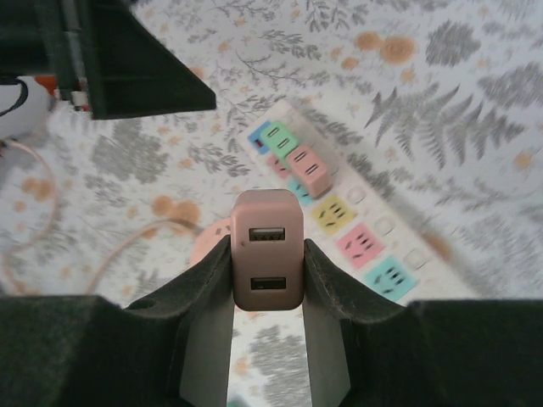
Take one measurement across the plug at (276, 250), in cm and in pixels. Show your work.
Physical size ~ 2.5 cm
Edge pixels: (232, 250), (302, 250)
Size in the image = 302 - 232 = 70 px
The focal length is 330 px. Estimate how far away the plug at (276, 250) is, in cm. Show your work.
Distance from the camera = focal length * physical size / size in the image = 330 * 2.5 / 70 = 11.8 cm
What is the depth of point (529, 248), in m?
0.30
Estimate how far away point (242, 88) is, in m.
0.47
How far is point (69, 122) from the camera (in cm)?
57.5
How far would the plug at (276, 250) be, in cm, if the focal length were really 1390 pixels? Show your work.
Distance from the camera = focal length * physical size / size in the image = 1390 * 2.5 / 70 = 49.6 cm
